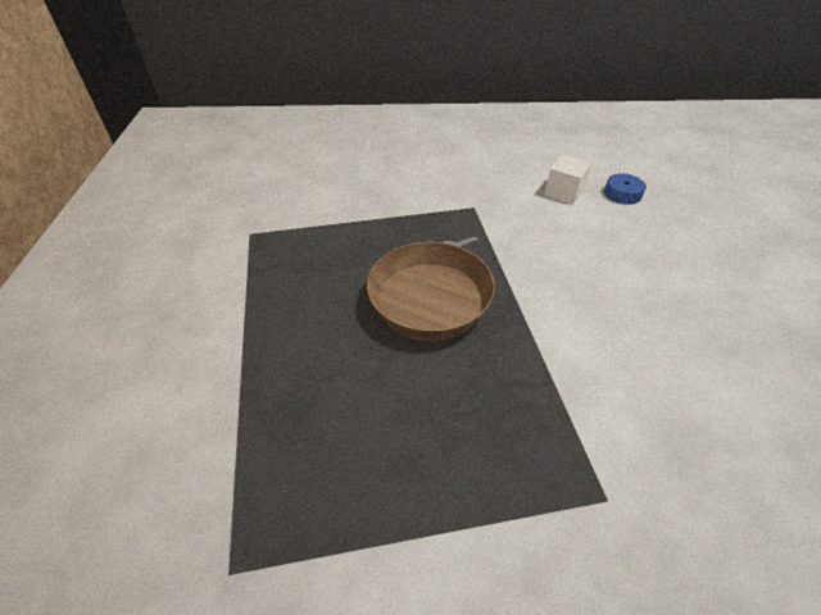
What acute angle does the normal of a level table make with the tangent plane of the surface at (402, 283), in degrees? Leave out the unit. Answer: 90
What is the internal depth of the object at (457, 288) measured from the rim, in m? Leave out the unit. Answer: 0.022
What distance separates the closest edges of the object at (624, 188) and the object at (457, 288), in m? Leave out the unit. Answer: 0.217
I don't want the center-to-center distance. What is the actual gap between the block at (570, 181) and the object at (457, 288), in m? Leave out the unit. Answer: 0.170
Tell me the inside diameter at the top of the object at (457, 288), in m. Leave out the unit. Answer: 0.114
